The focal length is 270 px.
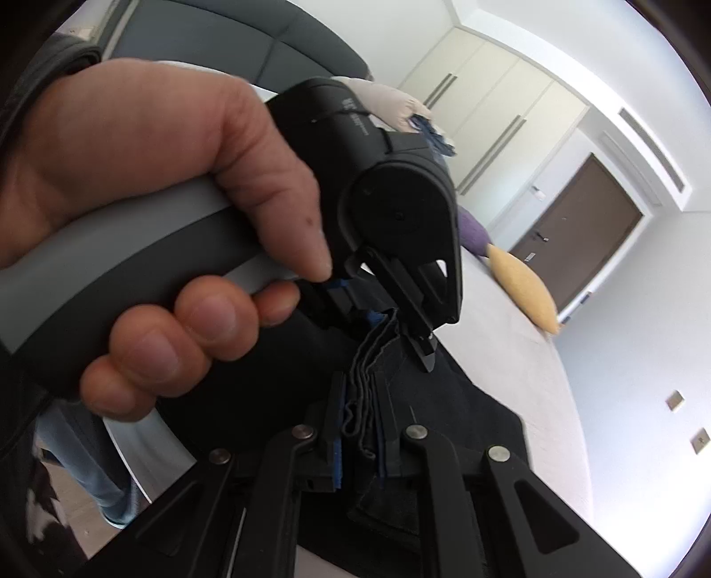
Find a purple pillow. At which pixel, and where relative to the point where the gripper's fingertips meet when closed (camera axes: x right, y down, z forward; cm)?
(473, 231), offset (48.4, -33.2, 88.8)

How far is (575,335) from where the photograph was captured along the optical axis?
5.865 ft

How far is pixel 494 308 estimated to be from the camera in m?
0.67

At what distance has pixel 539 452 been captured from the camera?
29.9 cm

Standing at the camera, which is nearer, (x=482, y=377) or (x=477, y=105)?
(x=482, y=377)

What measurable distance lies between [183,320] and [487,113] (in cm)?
256.8

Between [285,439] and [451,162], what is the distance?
245.4cm

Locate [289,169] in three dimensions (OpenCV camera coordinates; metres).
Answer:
(-0.020, -0.041, 0.074)

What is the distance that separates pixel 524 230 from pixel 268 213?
109.28 inches

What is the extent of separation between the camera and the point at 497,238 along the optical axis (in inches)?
92.75

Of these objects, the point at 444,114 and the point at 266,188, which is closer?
the point at 266,188

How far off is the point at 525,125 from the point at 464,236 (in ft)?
5.40

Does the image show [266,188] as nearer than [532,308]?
Yes

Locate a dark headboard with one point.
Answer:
(231, 40)

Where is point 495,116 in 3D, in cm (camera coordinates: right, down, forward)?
(118.1, -157.5, 166.1)

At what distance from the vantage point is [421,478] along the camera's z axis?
0.205 ft

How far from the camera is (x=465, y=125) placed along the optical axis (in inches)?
71.37

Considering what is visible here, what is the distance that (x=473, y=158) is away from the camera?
6.244 ft

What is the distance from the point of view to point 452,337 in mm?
415

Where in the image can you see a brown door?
(591, 222)
